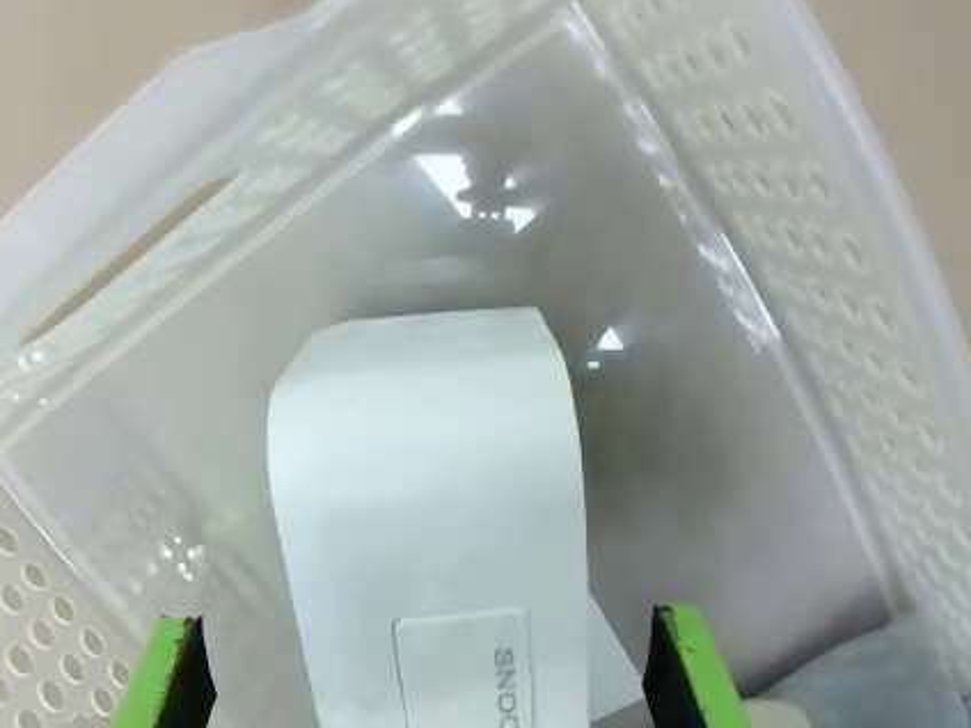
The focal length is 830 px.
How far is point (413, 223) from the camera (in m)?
0.18
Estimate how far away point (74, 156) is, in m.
0.11
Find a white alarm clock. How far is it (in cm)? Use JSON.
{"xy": [431, 566], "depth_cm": 12.3}
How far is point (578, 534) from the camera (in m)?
0.12
